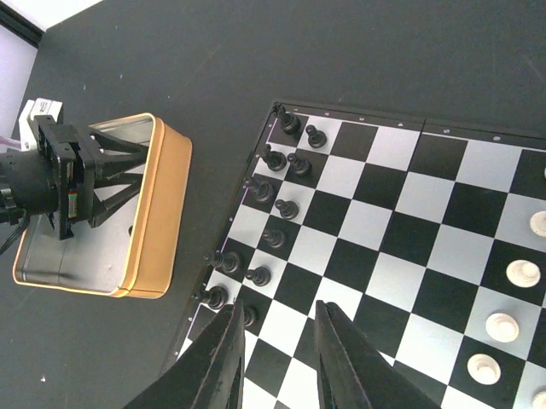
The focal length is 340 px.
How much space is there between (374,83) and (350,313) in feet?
0.647

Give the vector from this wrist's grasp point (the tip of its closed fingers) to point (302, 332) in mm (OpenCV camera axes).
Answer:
(21, 60, 149)

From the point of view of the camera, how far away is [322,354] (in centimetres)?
8.9

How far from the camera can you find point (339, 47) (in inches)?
12.71

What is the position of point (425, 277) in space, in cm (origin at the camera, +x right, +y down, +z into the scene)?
(10.3, 4.7, 21.9)

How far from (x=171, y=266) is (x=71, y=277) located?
0.160 meters

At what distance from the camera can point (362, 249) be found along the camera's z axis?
0.797 feet

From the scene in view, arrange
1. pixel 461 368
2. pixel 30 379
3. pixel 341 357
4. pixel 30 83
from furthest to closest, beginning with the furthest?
pixel 30 83, pixel 30 379, pixel 461 368, pixel 341 357

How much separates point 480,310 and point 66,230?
0.339 metres

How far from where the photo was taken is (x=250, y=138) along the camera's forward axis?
340mm

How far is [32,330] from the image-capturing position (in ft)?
1.347

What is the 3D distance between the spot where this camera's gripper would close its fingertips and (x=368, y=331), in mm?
154

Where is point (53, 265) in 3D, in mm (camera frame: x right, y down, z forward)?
(-264, 73, 404)

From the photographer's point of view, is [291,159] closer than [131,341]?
Yes

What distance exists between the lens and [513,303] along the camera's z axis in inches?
7.65

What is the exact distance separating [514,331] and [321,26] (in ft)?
1.017

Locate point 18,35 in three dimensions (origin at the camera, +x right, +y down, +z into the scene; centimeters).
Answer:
(-52.0, -35.3, 68.5)

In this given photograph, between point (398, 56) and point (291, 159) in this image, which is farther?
point (398, 56)

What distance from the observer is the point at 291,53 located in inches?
13.73

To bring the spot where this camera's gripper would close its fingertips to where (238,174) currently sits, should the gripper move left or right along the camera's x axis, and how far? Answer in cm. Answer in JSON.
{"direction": "left", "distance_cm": 3.4}

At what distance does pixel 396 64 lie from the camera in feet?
0.953

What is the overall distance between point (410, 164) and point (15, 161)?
0.312 meters

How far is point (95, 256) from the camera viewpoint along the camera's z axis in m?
0.394

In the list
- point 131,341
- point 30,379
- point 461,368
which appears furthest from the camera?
point 30,379

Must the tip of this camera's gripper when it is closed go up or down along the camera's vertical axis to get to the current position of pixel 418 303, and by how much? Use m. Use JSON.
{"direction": "down", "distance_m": 0.031}

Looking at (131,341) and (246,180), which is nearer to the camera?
(246,180)

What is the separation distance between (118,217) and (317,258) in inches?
10.19
